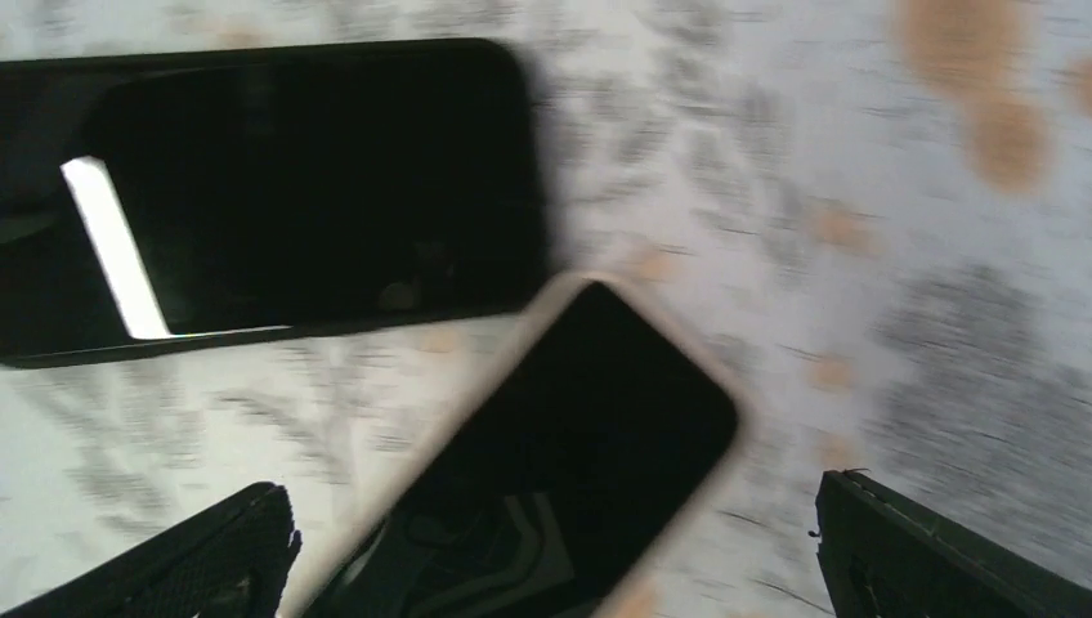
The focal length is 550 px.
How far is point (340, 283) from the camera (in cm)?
14.7
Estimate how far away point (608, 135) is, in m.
0.165
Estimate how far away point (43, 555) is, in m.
0.150
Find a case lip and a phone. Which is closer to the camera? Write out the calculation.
Case lip: at (571, 282), depth ~ 16.6 cm
Phone: at (290, 192), depth ~ 14.4 cm
Comparison: 14.4 < 16.6
Answer: phone
